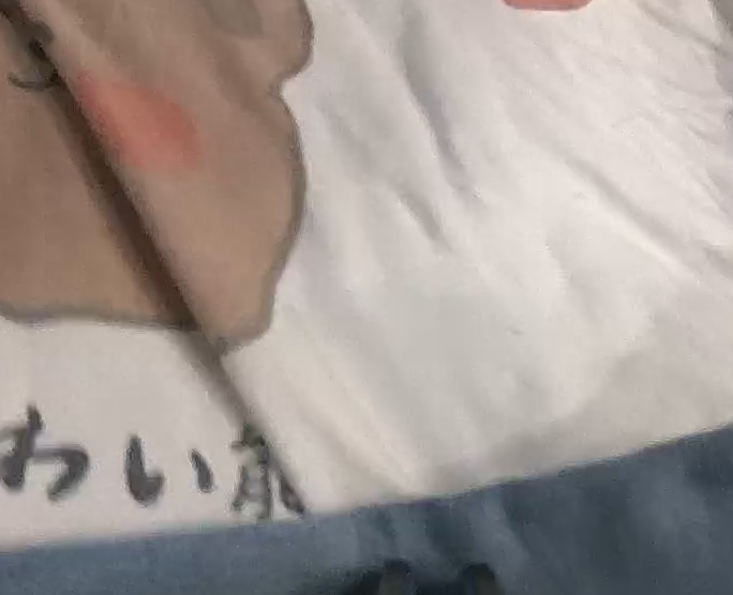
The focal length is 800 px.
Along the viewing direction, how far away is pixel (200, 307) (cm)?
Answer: Approximately 17.1 centimetres.
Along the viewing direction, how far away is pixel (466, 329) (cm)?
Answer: Approximately 19.8 centimetres.
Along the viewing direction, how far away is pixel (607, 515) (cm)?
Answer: Approximately 15.7 centimetres.
